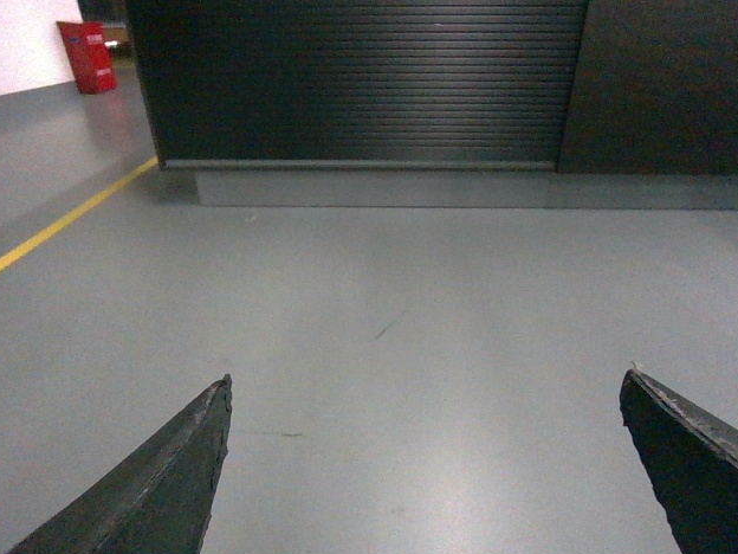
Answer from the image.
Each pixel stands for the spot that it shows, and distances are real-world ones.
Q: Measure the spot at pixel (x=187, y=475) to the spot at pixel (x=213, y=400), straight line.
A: 1.5cm
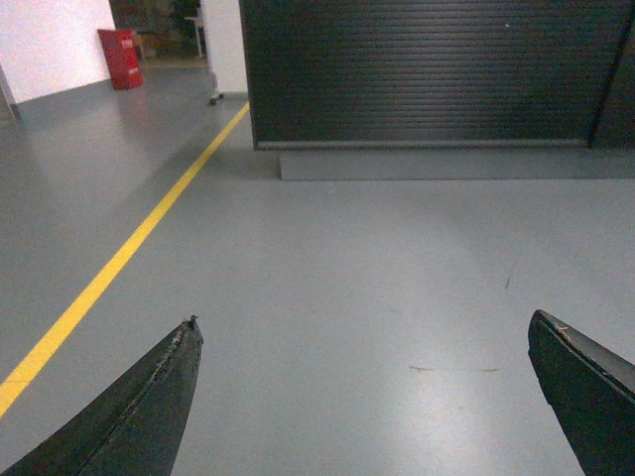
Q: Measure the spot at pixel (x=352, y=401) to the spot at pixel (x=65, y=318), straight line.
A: 68.6cm
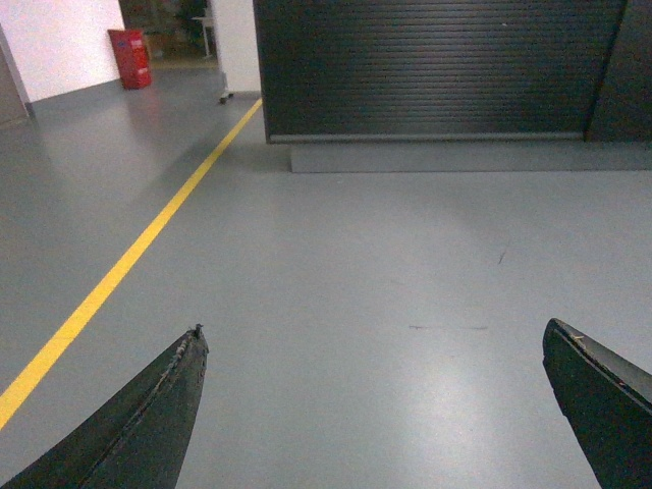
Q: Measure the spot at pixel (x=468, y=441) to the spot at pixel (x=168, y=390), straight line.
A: 72.6cm
